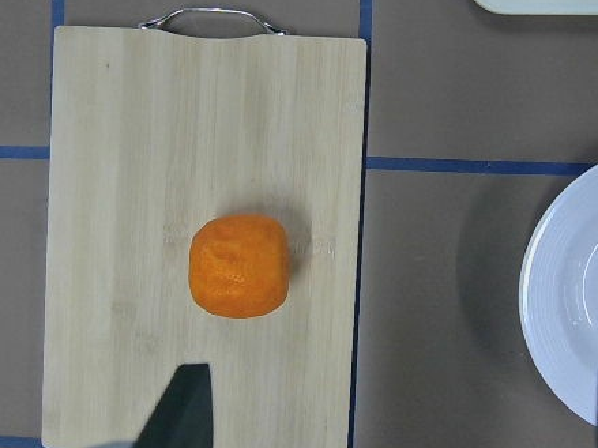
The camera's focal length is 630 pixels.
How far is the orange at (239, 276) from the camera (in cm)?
44.5
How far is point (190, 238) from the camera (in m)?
0.494
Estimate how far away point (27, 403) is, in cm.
51.3
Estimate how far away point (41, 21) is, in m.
0.498
